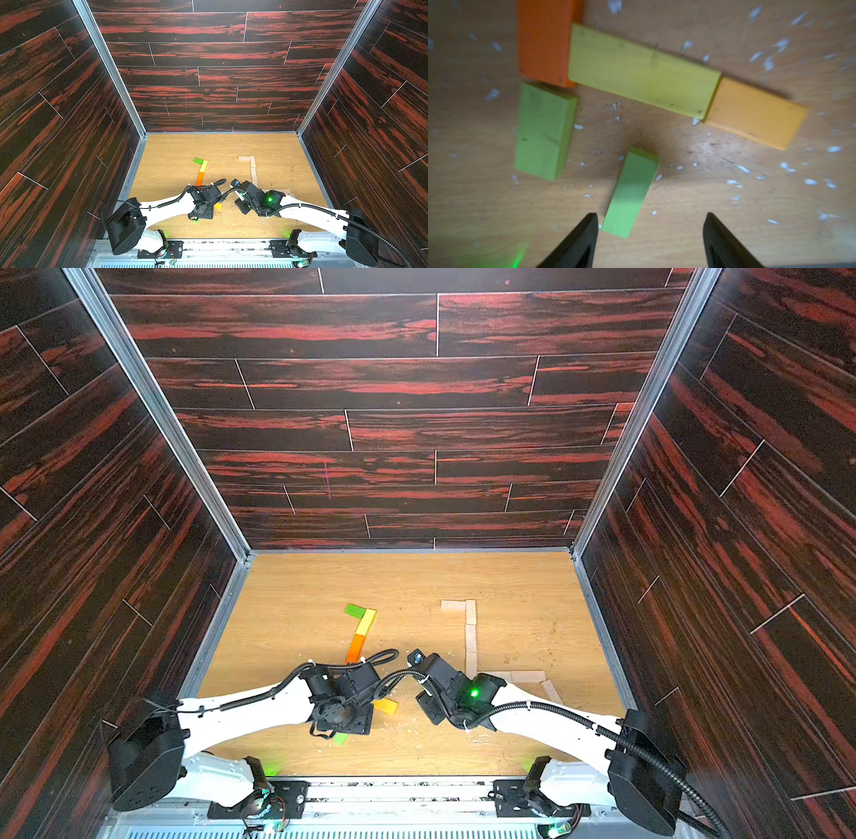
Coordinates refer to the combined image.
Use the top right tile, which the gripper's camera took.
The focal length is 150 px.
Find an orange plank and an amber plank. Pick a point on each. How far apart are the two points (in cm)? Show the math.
Orange plank: at (543, 41), depth ≈ 8.4 cm
Amber plank: at (756, 113), depth ≈ 9.5 cm
Offset across the image ≈ 13.3 cm
Depth offset = 9.5 − 8.4 = 1.1 cm
Distance = √(offset across the image² + depth offset²) = √(13.3² + 1.1²) = 13.3 cm
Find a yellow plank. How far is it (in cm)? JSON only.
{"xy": [640, 72], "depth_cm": 8.9}
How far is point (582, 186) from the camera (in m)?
0.13
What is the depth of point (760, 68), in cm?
9.9
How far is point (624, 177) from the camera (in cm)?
11.2
